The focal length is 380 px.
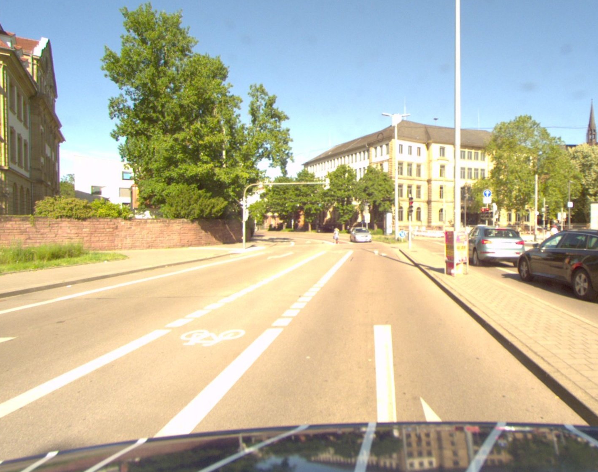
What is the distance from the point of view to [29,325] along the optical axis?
8383mm

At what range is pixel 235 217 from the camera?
41.1 m

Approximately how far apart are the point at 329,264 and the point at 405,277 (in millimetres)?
5846

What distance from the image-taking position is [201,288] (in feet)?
39.2

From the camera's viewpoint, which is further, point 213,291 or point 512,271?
point 512,271

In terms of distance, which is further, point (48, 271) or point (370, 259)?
point (370, 259)

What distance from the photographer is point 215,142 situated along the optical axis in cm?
3365

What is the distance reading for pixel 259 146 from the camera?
36.1 m

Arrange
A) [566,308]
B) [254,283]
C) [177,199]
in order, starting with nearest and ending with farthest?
[566,308] < [254,283] < [177,199]

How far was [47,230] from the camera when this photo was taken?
26.0 meters

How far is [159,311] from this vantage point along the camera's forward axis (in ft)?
29.3

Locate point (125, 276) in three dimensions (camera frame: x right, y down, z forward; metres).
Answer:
(-6.17, 1.50, 15.87)

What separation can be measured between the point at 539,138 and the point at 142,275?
63668mm

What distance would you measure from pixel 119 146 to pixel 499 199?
54.4 meters

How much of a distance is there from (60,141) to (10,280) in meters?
63.0

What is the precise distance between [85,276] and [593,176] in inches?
2847

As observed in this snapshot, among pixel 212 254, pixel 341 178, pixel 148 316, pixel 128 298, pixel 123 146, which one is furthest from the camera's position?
pixel 341 178

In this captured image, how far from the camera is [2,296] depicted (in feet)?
38.0

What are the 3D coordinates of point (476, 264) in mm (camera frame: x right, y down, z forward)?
(6776, 1104, 13400)

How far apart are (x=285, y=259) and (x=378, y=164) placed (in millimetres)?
52389

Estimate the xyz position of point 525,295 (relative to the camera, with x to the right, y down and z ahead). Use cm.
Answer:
(530, 140, 803)

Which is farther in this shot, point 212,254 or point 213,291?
point 212,254

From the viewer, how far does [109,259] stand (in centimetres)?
2014
